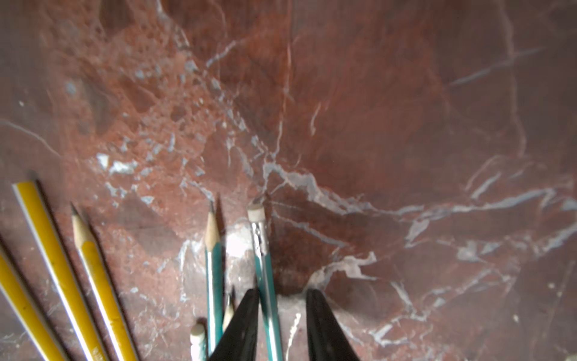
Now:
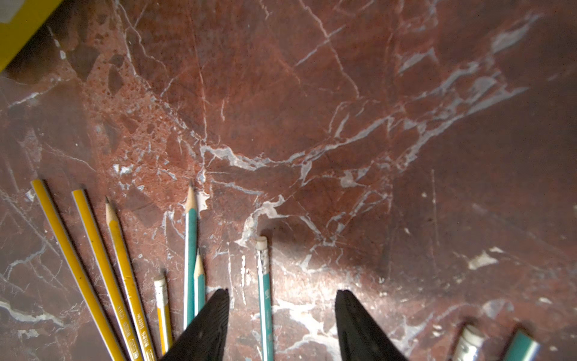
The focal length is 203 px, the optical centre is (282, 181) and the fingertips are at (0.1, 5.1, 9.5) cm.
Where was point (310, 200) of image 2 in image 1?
[412, 265]
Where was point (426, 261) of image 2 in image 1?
[523, 350]
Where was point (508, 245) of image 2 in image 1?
out of view
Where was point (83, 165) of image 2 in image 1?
[36, 142]
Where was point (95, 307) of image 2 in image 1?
[47, 342]
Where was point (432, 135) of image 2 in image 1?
out of view
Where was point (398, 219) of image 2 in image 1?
[511, 305]
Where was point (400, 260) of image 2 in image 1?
[495, 345]
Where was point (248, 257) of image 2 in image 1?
[305, 316]
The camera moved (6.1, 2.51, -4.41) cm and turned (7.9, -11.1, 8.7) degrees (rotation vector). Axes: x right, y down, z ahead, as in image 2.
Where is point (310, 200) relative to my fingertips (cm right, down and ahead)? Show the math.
Same point in image 1: (412, 265)
Lens distortion: small
With the camera's turn undone = (412, 265) rotated by (-7.9, 11.1, -8.7) degrees = (507, 289)
Shift in x = 507 - 310 = 197 px
Pixels from centre = 507 - 282 = 225 px
Depth = (focal length * move right - pixels from centre * move ahead) / shift = (203 * 6.1 - 225 * (-4.41)) / 197 = (1238.3 - (-992.25)) / 197 = 2230.55 / 197 = 11.3 cm
Right of the camera = (x - centre x) * depth / focal length = (310 - 282) * 11.3 / 203 = 1.6 cm
Down from the camera = (y - centre y) * depth / focal length = (200 - 181) * 11.3 / 203 = 1.1 cm
From the fingertips = (right, down, depth) - fingertips = (1.6, 1.1, 11.3) - (0.1, 5.1, 9.5) = (1.5, -4.0, 1.8) cm
Is that point where the fingertips would close? no
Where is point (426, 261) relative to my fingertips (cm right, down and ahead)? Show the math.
Same point in image 1: (523, 350)
Lens distortion: small
With the camera's turn undone = (523, 350) rotated by (-7.9, 11.1, -8.7) degrees = (753, 420)
Shift in x = 753 - 426 = 327 px
Pixels from centre = 753 - 282 = 471 px
Depth = (focal length * move right - pixels from centre * move ahead) / shift = (203 * 6.1 - 471 * (-4.41)) / 327 = (1238.3 - (-2077.11)) / 327 = 3315.41 / 327 = 10.1 cm
Right of the camera ≈ 7.2 cm
Down from the camera ≈ 3.8 cm
From the fingertips = (right, down, depth) - fingertips = (7.2, 3.8, 10.1) - (0.1, 5.1, 9.5) = (7.1, -1.3, 0.6) cm
Is that point where the fingertips would close? no
